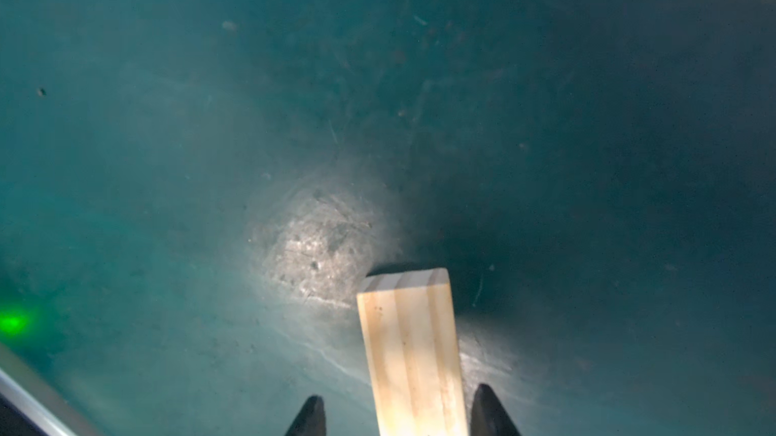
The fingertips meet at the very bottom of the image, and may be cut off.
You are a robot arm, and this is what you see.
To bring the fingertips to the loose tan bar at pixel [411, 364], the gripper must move 0.011 m right, 0.000 m up and 0.015 m forward.
